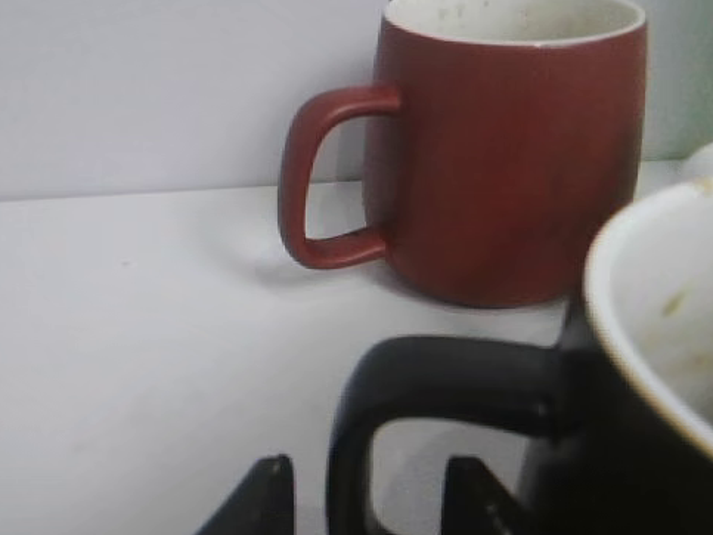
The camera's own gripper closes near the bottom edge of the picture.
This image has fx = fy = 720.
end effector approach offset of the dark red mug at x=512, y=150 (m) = 0.11
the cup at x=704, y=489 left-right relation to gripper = right
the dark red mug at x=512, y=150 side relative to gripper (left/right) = right
